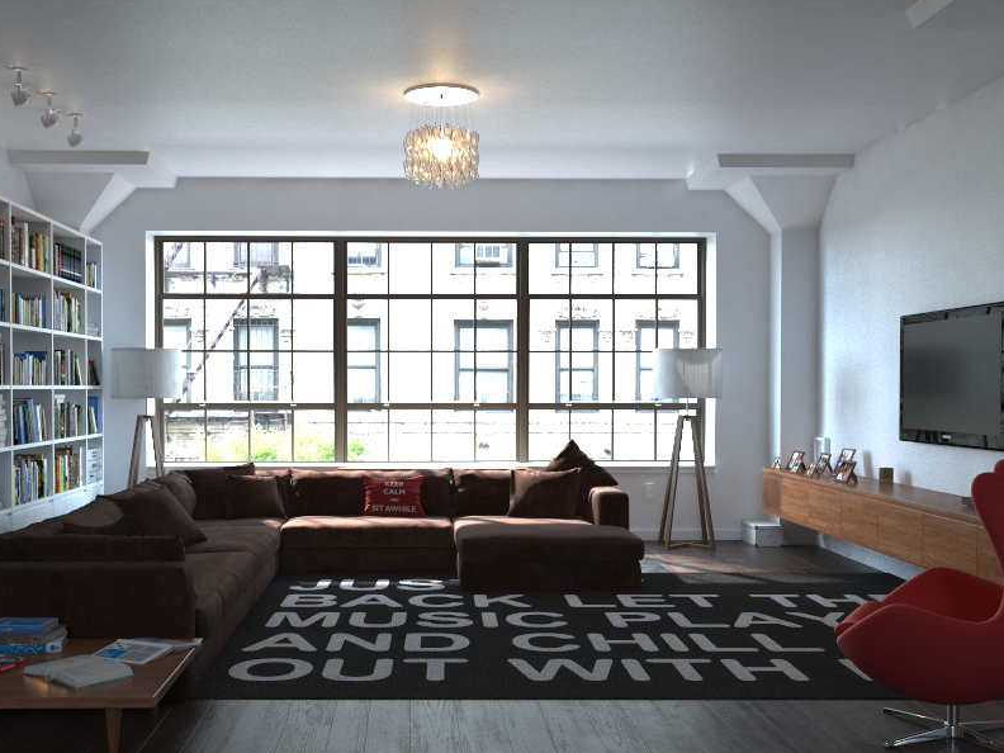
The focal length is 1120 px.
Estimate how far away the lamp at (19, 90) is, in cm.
609.1
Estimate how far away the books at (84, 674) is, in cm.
391.5
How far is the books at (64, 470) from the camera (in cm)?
818.8
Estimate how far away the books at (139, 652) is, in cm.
426.3
